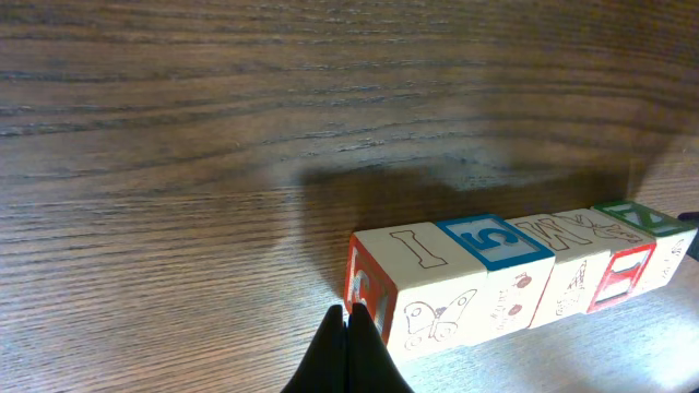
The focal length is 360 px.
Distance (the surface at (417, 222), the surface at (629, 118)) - 106 millimeters
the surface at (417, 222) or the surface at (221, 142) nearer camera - The surface at (221, 142)
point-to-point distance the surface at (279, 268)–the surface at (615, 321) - 246 millimeters
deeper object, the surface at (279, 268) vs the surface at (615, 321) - The surface at (615, 321)
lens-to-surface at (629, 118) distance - 148 millimeters
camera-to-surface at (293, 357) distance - 127 millimeters
